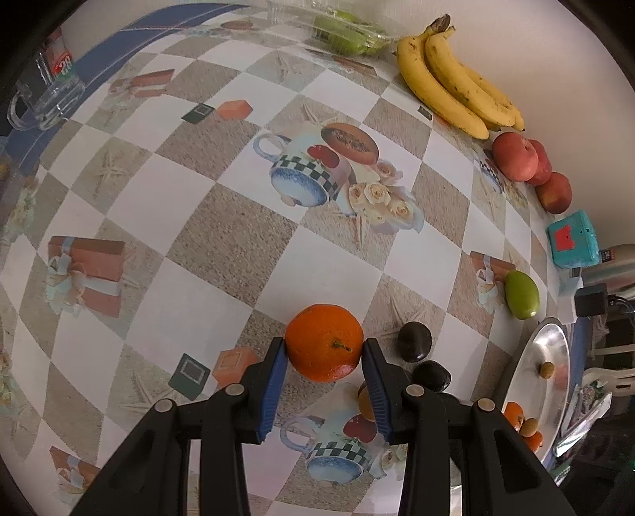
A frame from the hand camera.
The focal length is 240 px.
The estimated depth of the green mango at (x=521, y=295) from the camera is 177 mm.
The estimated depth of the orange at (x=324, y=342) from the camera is 106 mm.
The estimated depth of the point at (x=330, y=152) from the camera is 173 mm.
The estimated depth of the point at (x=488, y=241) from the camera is 206 mm.
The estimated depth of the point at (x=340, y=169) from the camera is 172 mm.
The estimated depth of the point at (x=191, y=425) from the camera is 62 mm.
